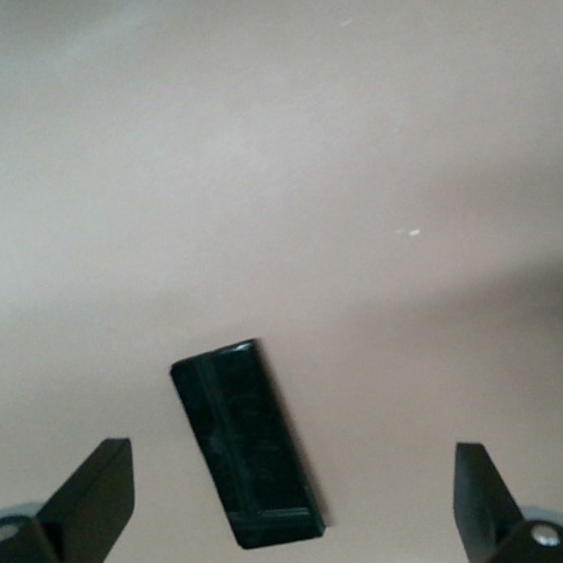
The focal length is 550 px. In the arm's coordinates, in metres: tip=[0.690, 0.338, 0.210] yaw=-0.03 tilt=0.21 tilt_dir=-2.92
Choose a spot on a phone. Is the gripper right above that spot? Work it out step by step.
Phone: pixel (248, 444)
Where the gripper would land: (379, 292)
Error right in the picture ≈ -0.097 m
Error up in the picture ≈ -0.119 m
Picture right, in the arm's axes = (cos(yaw), sin(yaw)) = (cos(-0.03), sin(-0.03)) = (1.000, -0.030)
Picture up, in the arm's axes = (-sin(yaw), cos(yaw)) = (0.030, 1.000)
Move = error right × picture right + error up × picture up = -0.097 × (1.000, -0.030) + (-0.119) × (0.030, 1.000) = (-0.101, -0.116) m
Goal = tip + move = (0.690, 0.338) + (-0.101, -0.116) = (0.589, 0.222) m
Length of the move = √((-0.101)² + (-0.116)²) = 0.154 m
Lined up (within 0.02 m)? 0.154 ≥ 0.02, so no
